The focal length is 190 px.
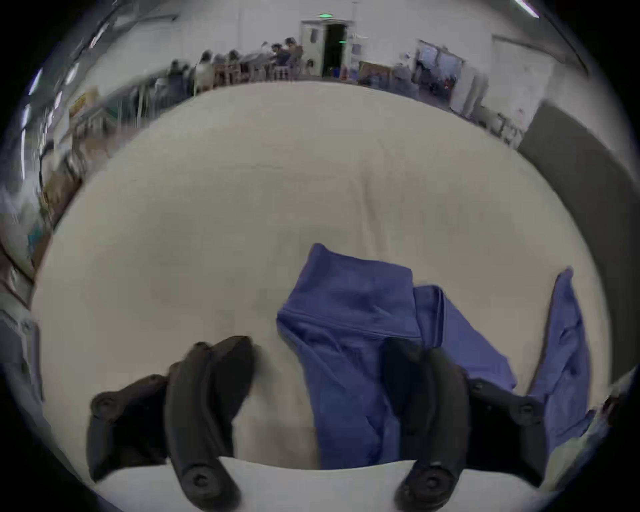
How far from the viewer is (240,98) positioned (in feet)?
1.245
